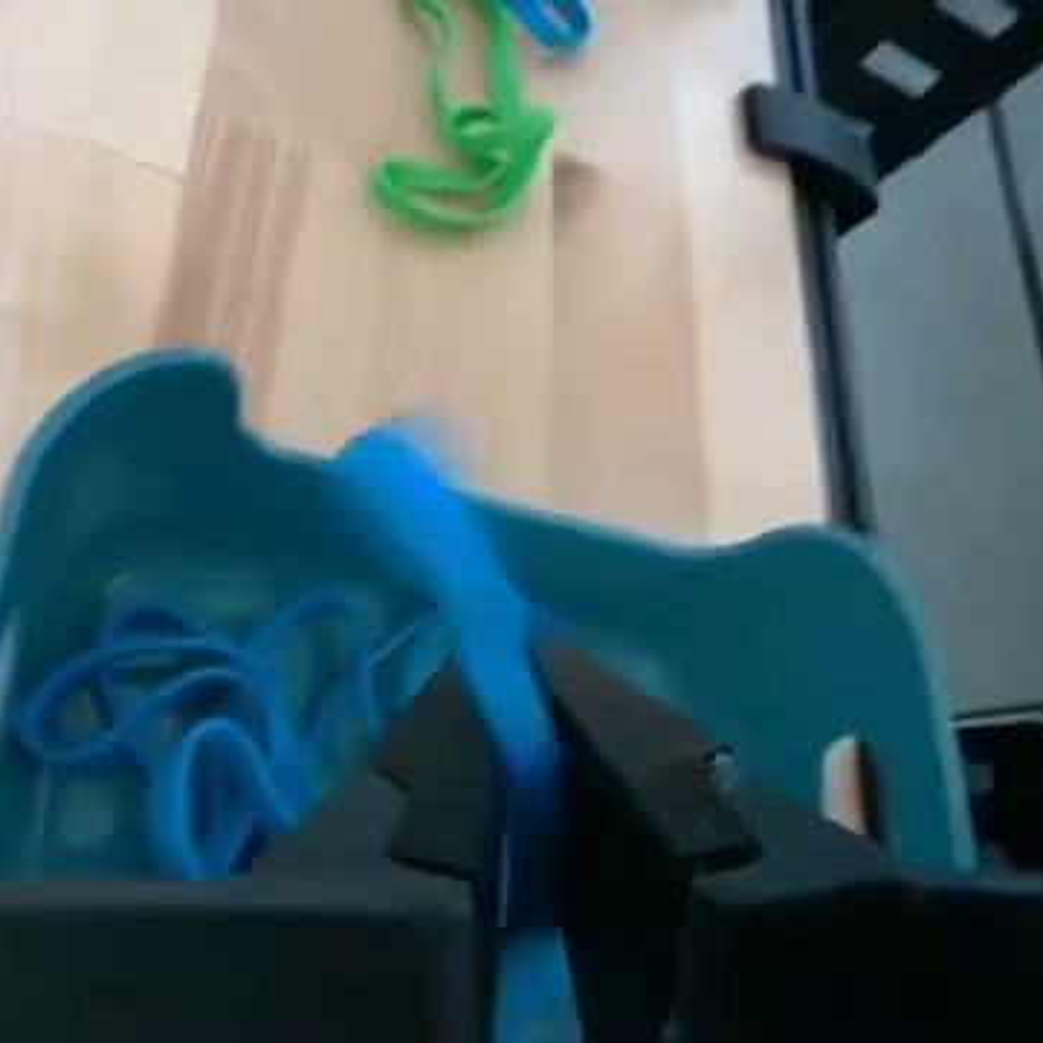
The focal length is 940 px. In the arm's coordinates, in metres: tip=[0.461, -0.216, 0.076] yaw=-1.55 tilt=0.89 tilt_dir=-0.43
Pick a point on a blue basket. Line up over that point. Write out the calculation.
Blue basket: pixel (166, 508)
Where the gripper would land: (317, 772)
Gap right in the picture ≈ -0.032 m
Gap up in the picture ≈ 0.037 m
Picture right, in the arm's axes = (cos(yaw), sin(yaw)) = (cos(-1.55), sin(-1.55)) = (0.021, -1.000)
Picture up, in the arm's axes = (-sin(yaw), cos(yaw)) = (1.000, 0.021)
Move = gap right × picture right + gap up × picture up = -0.032 × (0.021, -1.000) + 0.037 × (1.000, 0.021) = (0.036, 0.033) m
Target = tip + move = (0.461, -0.216) + (0.036, 0.033) = (0.497, -0.183) m
Length of the move = √(0.036² + 0.033²) = 0.049 m
Lined up to begin with (within 0.02 m)? 0.049 ≥ 0.02, so no
